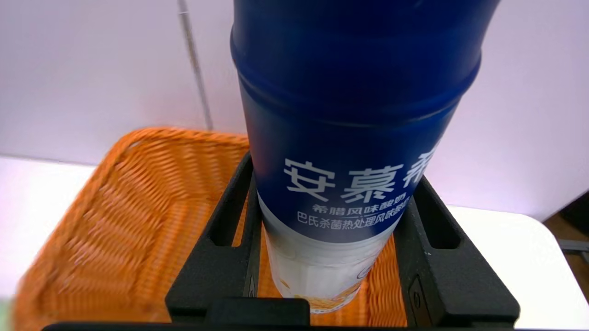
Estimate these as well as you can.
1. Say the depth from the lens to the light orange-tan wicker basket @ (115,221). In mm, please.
274 millimetres
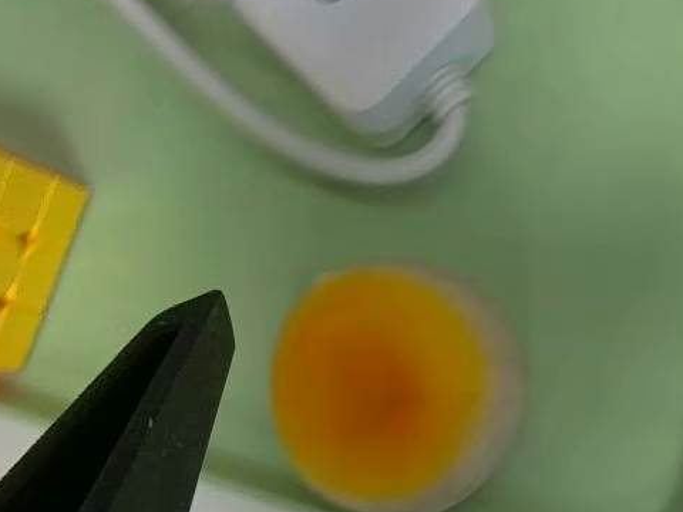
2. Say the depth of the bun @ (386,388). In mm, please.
218 millimetres
